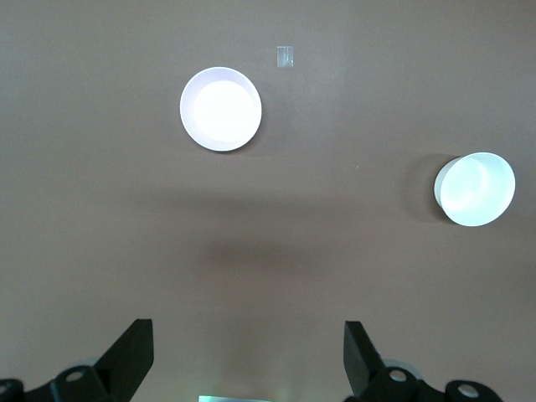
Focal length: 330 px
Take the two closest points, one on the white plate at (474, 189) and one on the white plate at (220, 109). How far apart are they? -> around 29.9cm
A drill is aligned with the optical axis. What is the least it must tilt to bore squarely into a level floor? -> around 13 deg
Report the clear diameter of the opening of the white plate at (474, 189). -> around 11.5cm
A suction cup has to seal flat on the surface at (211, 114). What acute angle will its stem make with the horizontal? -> around 88 deg
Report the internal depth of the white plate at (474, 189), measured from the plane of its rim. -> around 2.7cm
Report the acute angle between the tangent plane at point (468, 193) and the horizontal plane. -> around 2 deg
